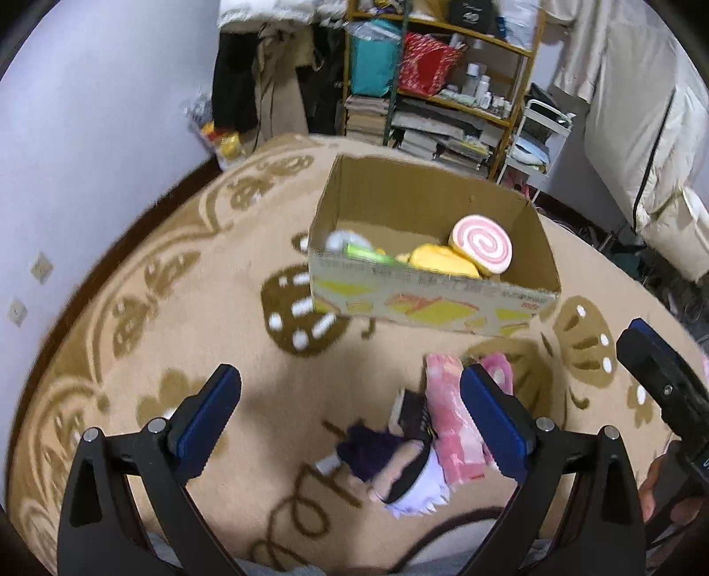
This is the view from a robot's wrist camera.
camera range to the point at (429, 348): 29.0 centimetres
lens-to-point at (356, 501) distance: 20.0 centimetres
which nearer the point at (251, 450) vs the point at (516, 179): the point at (251, 450)
the point at (480, 486) depth (from camera): 20.5 centimetres
depth order the point at (256, 88) vs the point at (523, 184) - farther: the point at (523, 184)
the point at (251, 450) → the point at (429, 348) length: 21.6 centimetres
